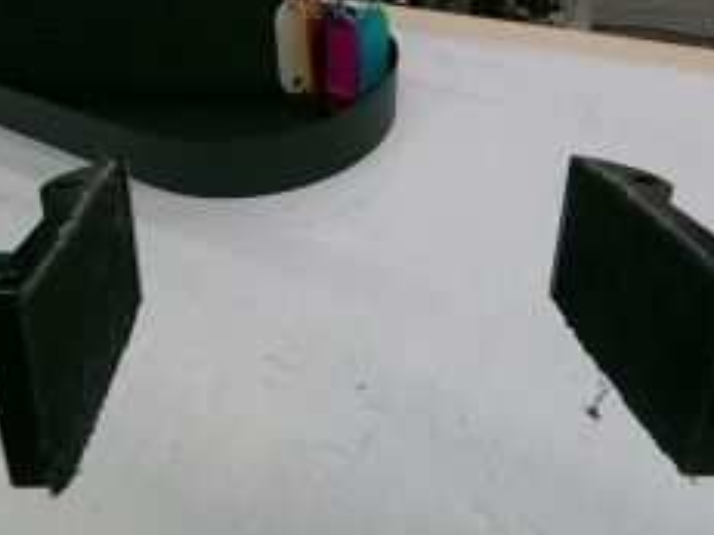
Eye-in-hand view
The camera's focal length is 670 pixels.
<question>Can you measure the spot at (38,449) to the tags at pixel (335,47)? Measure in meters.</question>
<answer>0.277 metres</answer>
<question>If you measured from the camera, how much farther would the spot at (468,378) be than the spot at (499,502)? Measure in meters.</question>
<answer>0.030 metres</answer>
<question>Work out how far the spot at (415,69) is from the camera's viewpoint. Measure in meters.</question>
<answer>0.381 metres</answer>
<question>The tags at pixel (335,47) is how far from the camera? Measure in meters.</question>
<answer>0.319 metres</answer>
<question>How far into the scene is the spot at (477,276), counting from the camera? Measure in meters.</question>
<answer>0.255 metres</answer>
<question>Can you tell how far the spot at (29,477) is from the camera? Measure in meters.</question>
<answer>0.076 metres</answer>
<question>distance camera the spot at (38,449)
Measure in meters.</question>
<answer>0.075 metres</answer>
